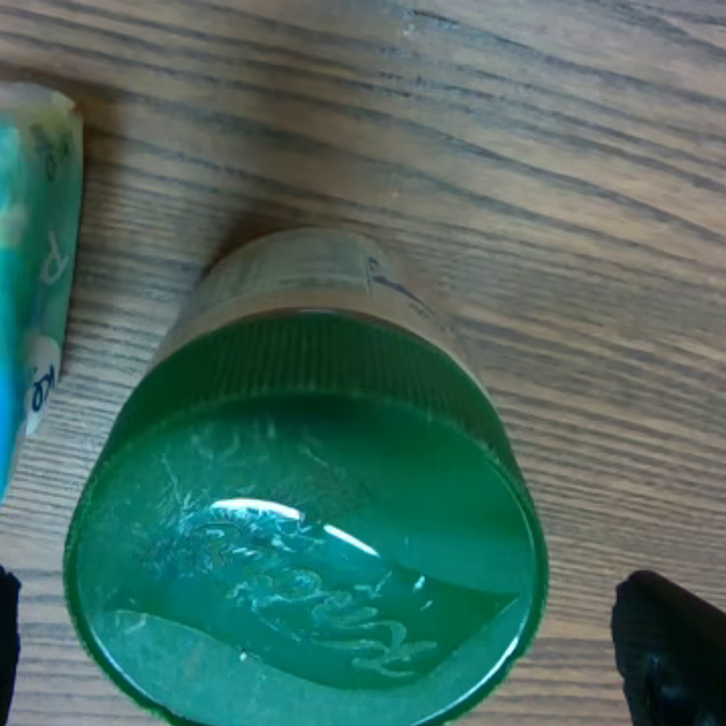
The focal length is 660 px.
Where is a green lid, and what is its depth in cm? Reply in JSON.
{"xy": [306, 549], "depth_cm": 8.5}
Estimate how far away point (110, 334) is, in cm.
16.3
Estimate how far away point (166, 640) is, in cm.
9.0
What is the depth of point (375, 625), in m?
0.091
